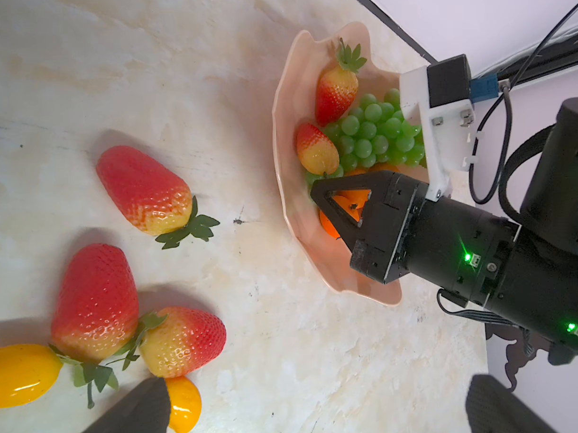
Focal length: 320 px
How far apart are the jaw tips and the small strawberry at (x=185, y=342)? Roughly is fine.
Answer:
13 centimetres.
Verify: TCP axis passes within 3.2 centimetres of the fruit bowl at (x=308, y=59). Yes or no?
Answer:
No.
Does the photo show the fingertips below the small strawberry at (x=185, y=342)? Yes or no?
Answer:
Yes.
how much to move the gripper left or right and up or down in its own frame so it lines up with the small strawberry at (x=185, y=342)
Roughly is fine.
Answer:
Left: 8 centimetres and down: 7 centimetres.
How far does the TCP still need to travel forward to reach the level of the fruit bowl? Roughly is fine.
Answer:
24 centimetres.
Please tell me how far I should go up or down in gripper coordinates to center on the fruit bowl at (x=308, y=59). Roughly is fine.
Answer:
Up: 8 centimetres.
